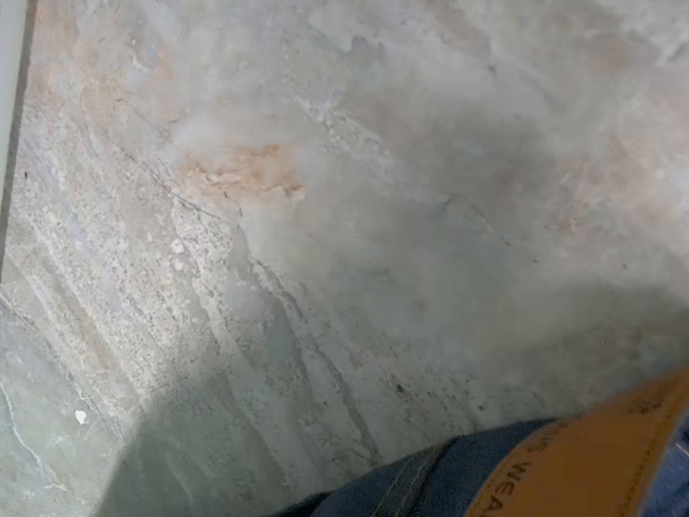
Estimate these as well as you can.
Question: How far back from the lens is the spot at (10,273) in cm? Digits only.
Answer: 27.9

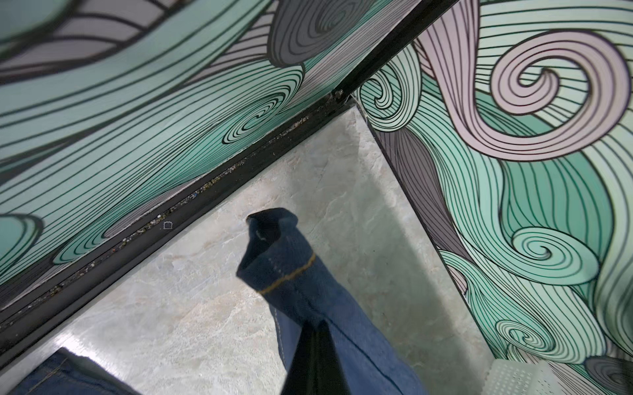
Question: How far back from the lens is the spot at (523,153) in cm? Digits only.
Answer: 34.3

